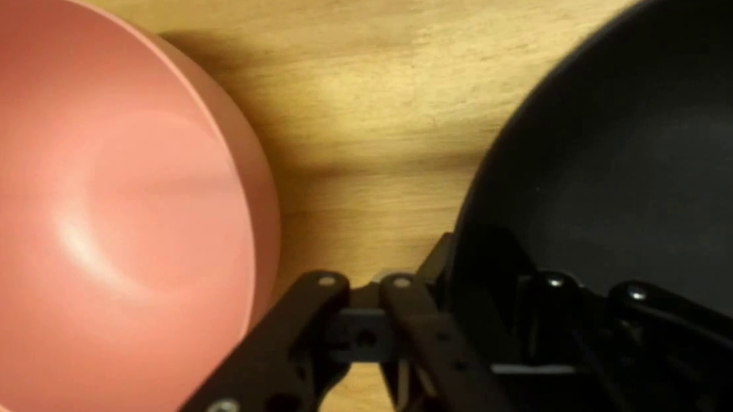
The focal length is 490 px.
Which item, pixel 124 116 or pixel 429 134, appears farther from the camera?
pixel 124 116

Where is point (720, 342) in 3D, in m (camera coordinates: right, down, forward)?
(0.074, 0.029, 0.099)

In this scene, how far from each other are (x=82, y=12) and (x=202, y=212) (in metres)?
0.100

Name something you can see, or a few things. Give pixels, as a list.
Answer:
- black bowl (673, 167)

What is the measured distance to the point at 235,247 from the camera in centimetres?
23.7

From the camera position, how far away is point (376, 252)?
0.724ft

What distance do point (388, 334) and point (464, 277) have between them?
0.131 feet

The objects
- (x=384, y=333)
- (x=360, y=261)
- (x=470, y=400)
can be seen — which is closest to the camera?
(x=470, y=400)

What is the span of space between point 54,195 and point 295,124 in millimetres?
132

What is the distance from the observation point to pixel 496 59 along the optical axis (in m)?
0.191

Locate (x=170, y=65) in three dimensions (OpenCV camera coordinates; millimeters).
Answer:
(-62, -44, 156)

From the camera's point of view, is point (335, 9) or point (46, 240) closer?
point (335, 9)

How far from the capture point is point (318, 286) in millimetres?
121

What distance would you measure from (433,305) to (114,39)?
0.162 meters

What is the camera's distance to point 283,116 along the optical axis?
0.721 feet

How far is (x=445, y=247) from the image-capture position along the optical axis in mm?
153

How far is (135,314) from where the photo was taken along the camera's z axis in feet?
0.828

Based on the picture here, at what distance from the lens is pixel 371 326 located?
4.45 inches
